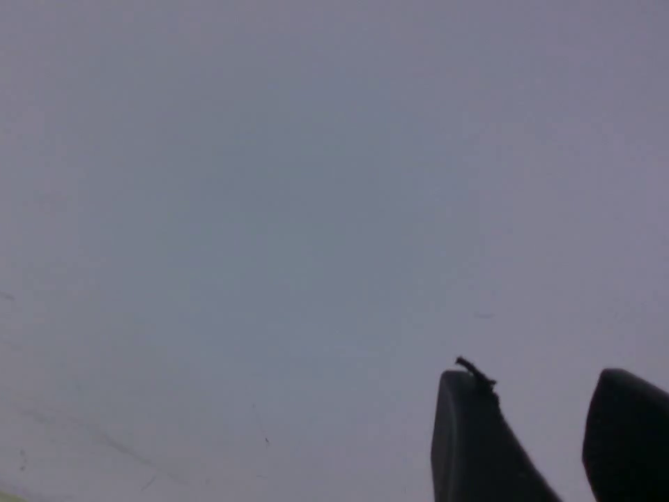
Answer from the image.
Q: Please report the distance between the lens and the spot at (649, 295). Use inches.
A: 28.6 in
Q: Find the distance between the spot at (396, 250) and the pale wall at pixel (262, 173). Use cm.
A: 16.6 cm
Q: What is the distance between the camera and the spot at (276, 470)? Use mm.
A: 755 mm
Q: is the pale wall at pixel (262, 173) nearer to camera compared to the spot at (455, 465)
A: no
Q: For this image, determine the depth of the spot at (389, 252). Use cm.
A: 68.7 cm
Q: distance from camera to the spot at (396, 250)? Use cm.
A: 68.7 cm
